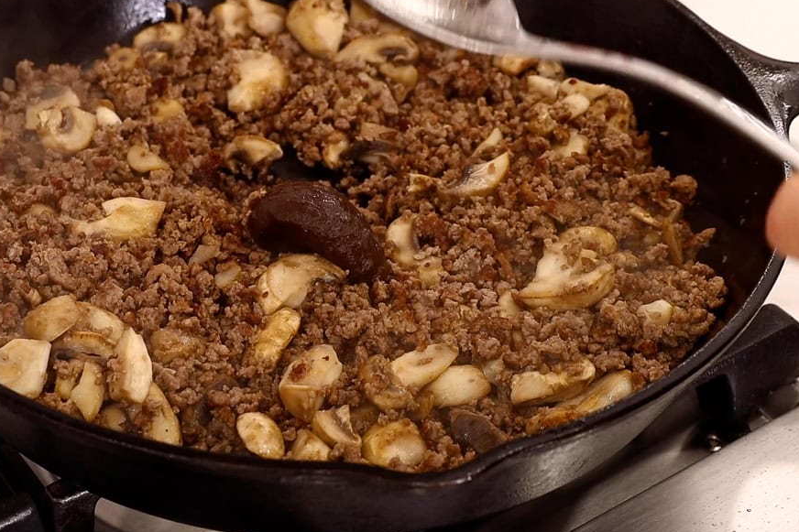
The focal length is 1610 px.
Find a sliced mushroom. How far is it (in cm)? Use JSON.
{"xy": [71, 320], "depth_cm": 52.4}
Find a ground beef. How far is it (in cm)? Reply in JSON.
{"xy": [379, 188], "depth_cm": 58.8}
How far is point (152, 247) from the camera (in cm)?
55.6
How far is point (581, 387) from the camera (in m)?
0.506
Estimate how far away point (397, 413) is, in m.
0.503
